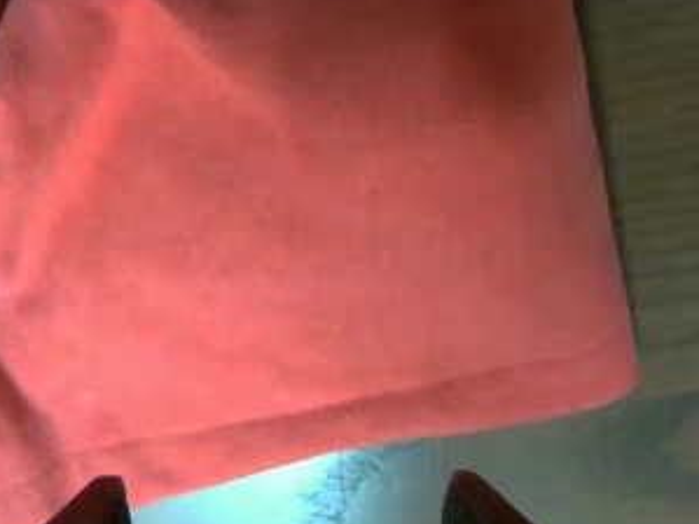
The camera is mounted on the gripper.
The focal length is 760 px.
Need depth of the point at x=583, y=286 from the camera. Use inches. Number only. Answer: 7.7
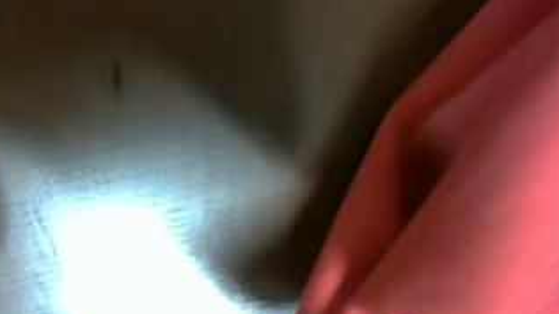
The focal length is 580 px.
Need depth of the point at x=263, y=48 from the camera. Use inches. Number only. Answer: 4.1
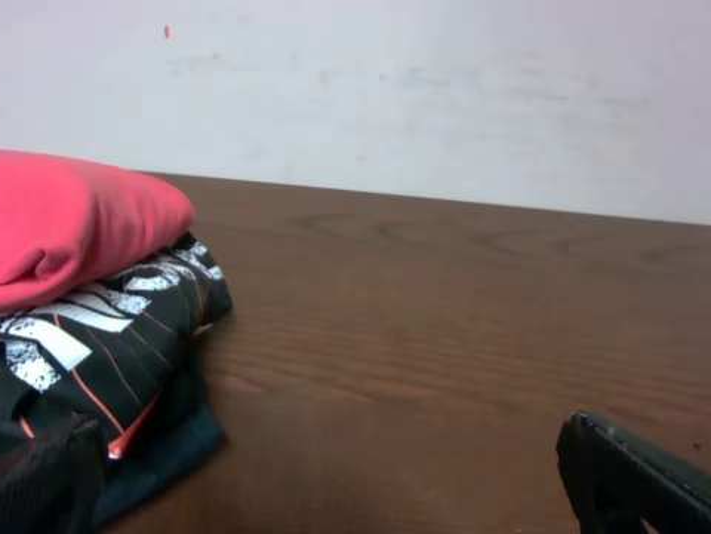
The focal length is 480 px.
Need depth of the point at x=252, y=24 from the camera. Use inches. Number only. Answer: 20.2
